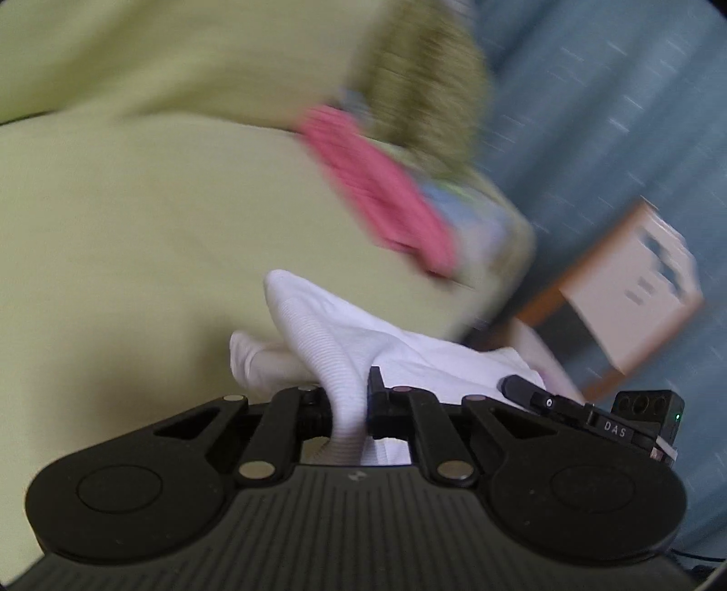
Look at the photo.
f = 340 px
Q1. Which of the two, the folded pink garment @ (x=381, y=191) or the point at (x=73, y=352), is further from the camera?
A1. I'd go with the folded pink garment @ (x=381, y=191).

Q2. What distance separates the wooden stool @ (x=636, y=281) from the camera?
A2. 684 millimetres or so.

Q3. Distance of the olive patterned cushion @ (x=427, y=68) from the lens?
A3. The camera is 545 millimetres from the olive patterned cushion @ (x=427, y=68).

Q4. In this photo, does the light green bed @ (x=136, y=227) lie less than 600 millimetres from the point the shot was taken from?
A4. yes

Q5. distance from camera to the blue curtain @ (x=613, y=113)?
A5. The blue curtain @ (x=613, y=113) sits about 767 millimetres away.

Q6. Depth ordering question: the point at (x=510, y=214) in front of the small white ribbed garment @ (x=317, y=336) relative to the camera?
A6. no

